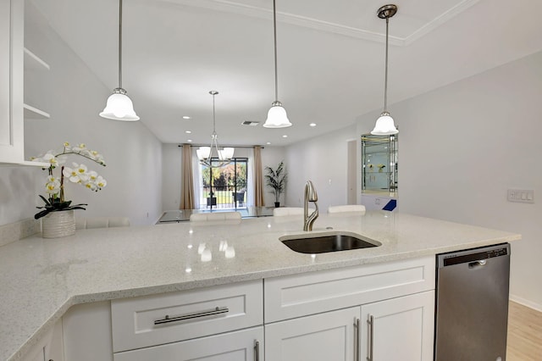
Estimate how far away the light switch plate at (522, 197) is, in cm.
237.1
